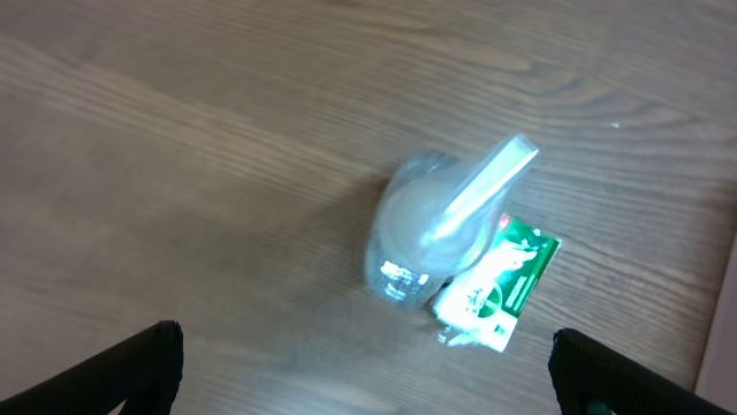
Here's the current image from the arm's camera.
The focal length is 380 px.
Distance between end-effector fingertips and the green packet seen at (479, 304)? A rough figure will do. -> Distance is 0.18 m.
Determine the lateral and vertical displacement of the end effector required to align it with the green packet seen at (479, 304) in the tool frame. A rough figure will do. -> You'd move 0.07 m right and 0.10 m down.
